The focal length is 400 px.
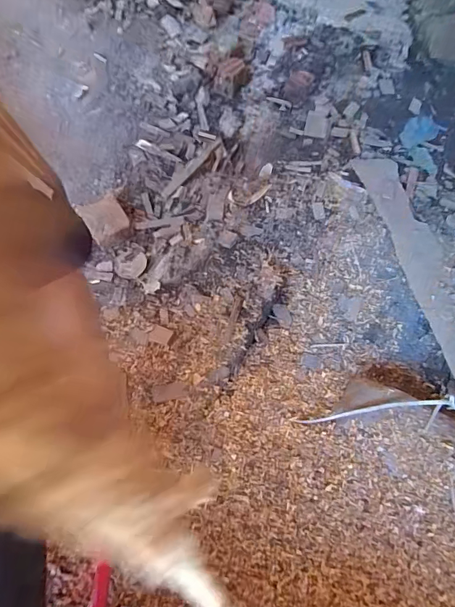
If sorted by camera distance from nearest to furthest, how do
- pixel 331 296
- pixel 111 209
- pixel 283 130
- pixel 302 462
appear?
pixel 302 462
pixel 331 296
pixel 111 209
pixel 283 130

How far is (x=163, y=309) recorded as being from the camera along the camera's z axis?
0.998m

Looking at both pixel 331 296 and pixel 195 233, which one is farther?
pixel 195 233

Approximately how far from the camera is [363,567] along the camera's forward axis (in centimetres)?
70.8

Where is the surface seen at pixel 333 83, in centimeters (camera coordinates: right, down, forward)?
(33.9, -69.3, 129.4)

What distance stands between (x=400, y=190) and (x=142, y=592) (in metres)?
1.130

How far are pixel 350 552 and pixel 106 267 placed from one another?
0.853 m

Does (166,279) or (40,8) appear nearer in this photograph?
(166,279)

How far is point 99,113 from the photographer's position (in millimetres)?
1249

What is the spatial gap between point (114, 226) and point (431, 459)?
0.920 m

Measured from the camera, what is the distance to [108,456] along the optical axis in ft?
2.701

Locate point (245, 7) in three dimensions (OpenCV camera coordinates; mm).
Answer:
(71, -1126, 1589)

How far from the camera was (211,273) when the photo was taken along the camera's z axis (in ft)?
3.374

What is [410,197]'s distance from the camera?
1.098 metres

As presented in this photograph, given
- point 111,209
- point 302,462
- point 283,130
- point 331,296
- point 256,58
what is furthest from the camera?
point 256,58

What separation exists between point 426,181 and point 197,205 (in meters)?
0.659

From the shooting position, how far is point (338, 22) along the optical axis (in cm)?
147.2

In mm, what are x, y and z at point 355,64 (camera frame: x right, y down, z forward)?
(423, -780, 1340)

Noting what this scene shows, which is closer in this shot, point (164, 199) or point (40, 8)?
point (164, 199)

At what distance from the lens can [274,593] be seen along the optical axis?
69.7 cm

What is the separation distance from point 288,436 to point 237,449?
0.369ft

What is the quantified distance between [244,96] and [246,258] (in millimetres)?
613

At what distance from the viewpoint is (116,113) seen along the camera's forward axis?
1243 mm
